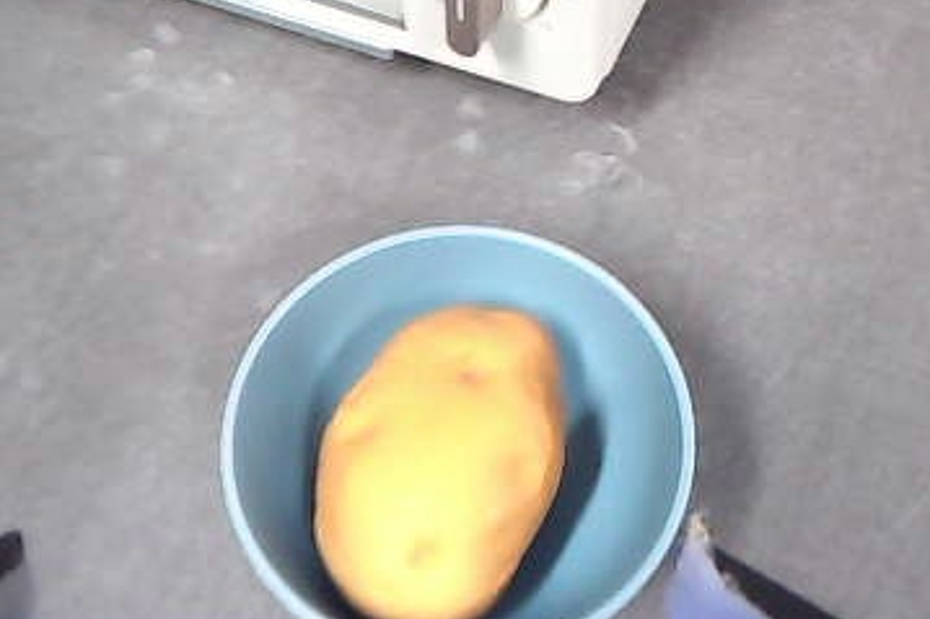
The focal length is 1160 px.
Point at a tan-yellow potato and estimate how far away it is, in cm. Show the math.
Pixel: (441, 467)
Edge pixels: (360, 613), (521, 309)
Size in pixels = √((521 − 360)² + (613 − 309)²) = 344 px
Physical size ≈ 9.3 cm
Distance from the camera = focal length × physical size / size in pixels = 1160 × 9.3 / 344 = 31.4 cm
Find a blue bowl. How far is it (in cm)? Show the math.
Pixel: (635, 361)
Edge pixels: (221, 449), (695, 449)
Size in pixels = 695 − 221 = 474 px
Physical size ≈ 12.0 cm
Distance from the camera = focal length × physical size / size in pixels = 1160 × 12.0 / 474 = 29.4 cm
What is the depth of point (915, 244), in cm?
35.9
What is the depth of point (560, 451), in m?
0.310
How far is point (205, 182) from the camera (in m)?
0.408
